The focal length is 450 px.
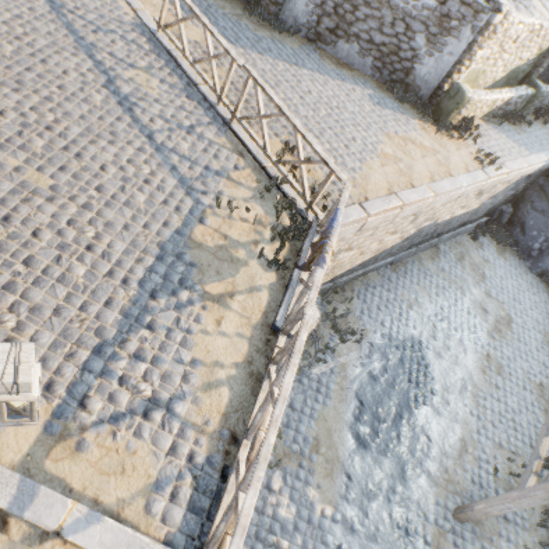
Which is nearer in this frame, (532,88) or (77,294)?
(77,294)

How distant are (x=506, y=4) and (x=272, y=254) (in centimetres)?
1098

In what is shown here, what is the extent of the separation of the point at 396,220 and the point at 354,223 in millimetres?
2399

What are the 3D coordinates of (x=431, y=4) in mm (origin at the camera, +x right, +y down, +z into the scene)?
(4416, -7711, 14038)

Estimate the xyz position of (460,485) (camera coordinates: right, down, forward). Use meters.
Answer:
(4.53, 5.24, 11.13)

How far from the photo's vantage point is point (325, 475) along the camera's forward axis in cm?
971

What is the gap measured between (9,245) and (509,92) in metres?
17.7

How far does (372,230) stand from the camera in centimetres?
1152

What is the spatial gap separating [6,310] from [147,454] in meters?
2.68

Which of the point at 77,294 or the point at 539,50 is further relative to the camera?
the point at 539,50

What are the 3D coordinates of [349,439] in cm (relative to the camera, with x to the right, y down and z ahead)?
(173, 395, 1056)

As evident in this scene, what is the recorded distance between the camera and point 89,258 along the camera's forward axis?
665 centimetres

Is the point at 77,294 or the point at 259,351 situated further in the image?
the point at 259,351

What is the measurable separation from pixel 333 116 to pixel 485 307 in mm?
8646

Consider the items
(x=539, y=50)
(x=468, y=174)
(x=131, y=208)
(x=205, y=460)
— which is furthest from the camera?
(x=539, y=50)

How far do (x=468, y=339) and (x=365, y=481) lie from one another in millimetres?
6783

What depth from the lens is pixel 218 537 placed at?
471cm

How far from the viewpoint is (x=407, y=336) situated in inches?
538

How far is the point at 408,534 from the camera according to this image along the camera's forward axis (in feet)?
31.9

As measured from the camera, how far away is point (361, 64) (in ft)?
50.7

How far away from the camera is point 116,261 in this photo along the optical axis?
683cm

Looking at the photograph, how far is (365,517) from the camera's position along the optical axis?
9.52 m

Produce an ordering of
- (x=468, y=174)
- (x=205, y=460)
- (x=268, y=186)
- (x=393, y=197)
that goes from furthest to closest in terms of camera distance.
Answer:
(x=468, y=174), (x=393, y=197), (x=268, y=186), (x=205, y=460)
